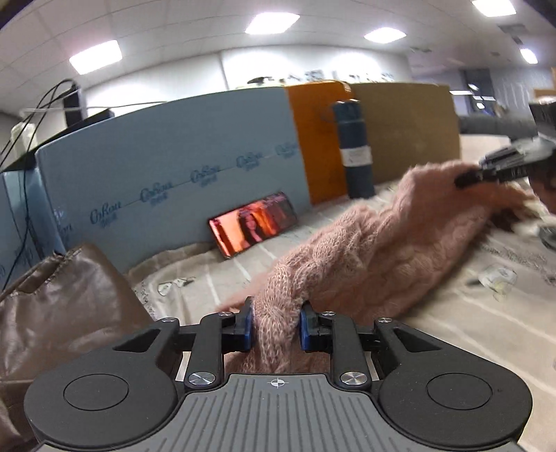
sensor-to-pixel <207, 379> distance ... 6.0 cm.
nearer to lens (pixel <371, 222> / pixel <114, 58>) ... Pixel <371, 222>.
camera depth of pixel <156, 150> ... 34.8 cm.
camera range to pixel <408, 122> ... 61.7 cm.
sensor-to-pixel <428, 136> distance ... 64.5 cm.
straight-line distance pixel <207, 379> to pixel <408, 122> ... 77.1 cm.
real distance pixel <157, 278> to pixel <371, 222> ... 30.1 cm.
